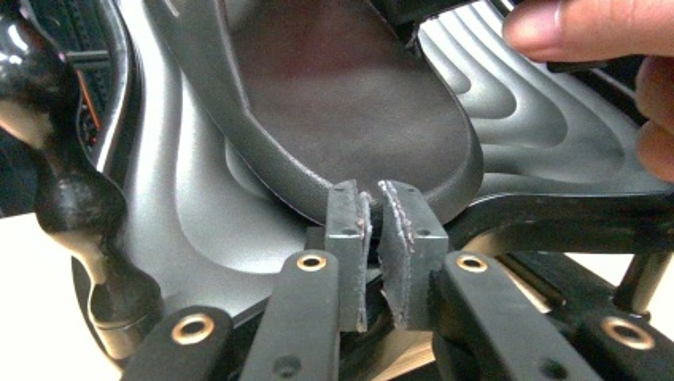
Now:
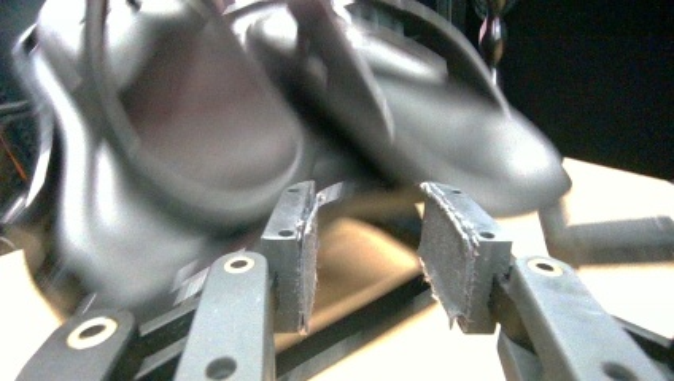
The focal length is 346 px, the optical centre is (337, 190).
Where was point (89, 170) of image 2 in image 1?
[168, 135]
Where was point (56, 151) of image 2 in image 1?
[130, 104]
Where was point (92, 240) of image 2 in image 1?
[164, 238]
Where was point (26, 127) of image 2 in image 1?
[103, 77]
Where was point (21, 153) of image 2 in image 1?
[96, 100]
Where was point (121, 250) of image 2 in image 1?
[201, 258]
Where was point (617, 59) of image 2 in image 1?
out of view
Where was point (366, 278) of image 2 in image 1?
hidden
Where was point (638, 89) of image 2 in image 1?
out of view
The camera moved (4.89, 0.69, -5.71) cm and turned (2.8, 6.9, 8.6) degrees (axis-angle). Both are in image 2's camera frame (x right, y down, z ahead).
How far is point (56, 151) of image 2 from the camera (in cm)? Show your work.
In image 1: (130, 104)
Lens distortion: small
With the camera's turn undone = (130, 104) rotated by (-2.8, -6.9, -8.6) degrees = (61, 153)
Parallax in x = 61 − 56 = 5 px, too small to triangulate
Depth by eye ≈ 19.2 cm
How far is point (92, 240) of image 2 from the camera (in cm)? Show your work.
In image 1: (164, 238)
Lens distortion: small
With the camera's turn undone = (164, 238) rotated by (-2.8, -6.9, -8.6) degrees = (118, 290)
Parallax in y = 290 − 240 = 50 px
Pixels from centre = 290 − 190 = 100 px
Depth = (focal length × move down − pixels from centre × move ahead) ÷ parallax = (346 × 0.69 − 100 × (-5.71)) ÷ 50 = (238.74 − (-571)) ÷ 50 = 809.74 ÷ 50 = 16.2 cm
